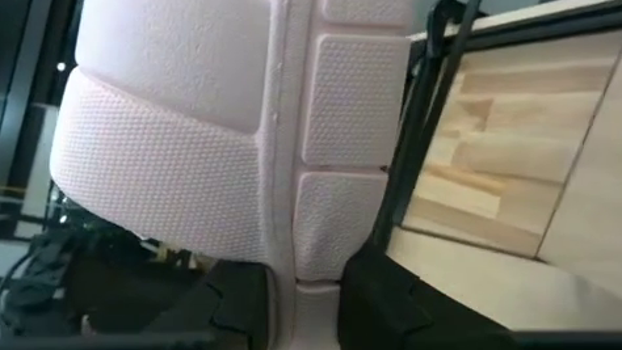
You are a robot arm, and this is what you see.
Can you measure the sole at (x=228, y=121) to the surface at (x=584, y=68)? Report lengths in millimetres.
Looks like 421 millimetres.
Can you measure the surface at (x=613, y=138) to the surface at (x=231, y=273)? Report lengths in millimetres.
Looks like 337 millimetres.
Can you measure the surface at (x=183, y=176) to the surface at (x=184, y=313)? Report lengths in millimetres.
Looks like 26 millimetres.
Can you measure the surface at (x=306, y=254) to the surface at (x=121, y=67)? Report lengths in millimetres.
Looks like 49 millimetres.
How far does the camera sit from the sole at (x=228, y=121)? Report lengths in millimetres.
Maybe 77 millimetres.
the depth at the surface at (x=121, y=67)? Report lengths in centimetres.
About 7.4 centimetres.
